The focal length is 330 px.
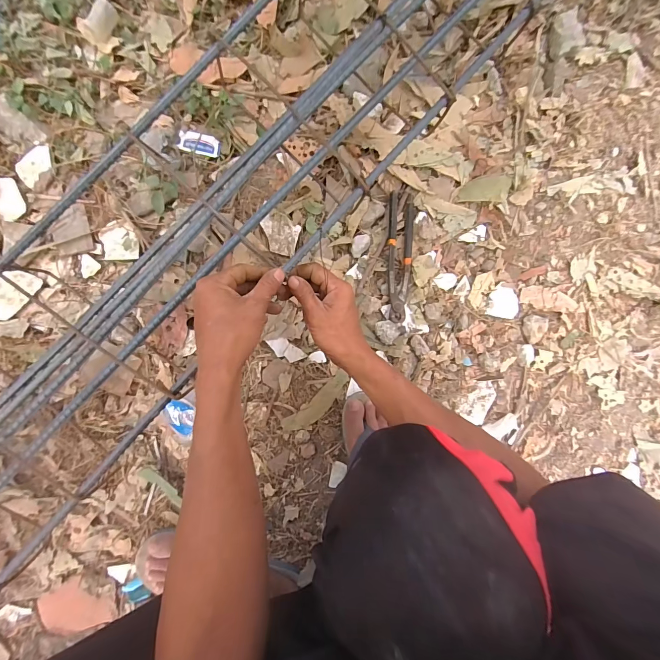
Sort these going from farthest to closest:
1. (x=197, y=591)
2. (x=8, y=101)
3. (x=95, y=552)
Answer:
(x=95, y=552), (x=8, y=101), (x=197, y=591)

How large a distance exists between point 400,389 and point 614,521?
0.659ft

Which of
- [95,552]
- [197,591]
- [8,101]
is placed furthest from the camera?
[95,552]

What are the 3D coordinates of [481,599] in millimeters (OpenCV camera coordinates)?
(68, 122, 151)

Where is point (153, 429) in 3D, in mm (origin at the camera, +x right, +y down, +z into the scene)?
(-280, 157, 532)

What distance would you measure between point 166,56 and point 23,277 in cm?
40.0

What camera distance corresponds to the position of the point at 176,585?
0.872ft

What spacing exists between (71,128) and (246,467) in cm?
57.2

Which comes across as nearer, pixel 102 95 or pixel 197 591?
pixel 197 591

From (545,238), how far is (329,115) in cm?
43.0

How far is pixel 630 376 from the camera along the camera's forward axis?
607mm

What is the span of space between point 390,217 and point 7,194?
586 millimetres

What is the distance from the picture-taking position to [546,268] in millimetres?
593

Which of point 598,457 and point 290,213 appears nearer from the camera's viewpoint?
point 290,213

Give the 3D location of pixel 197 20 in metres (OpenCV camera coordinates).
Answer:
(-0.204, -0.476, 0.515)

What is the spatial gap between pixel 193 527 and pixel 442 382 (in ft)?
1.469

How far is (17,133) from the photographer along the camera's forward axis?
49.2 centimetres

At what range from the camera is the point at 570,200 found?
1.902ft

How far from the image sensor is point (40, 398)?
1.198 ft

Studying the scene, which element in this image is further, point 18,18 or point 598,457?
point 598,457

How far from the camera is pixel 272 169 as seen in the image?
54.7 centimetres

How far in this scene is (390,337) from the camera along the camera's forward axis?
0.551m

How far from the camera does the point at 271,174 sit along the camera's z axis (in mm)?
547
